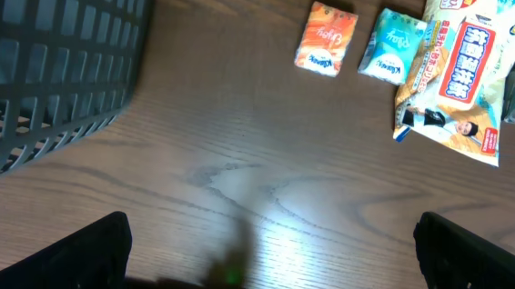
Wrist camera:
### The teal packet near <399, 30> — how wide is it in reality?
5.1 centimeters

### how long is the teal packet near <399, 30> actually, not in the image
7.4 centimeters

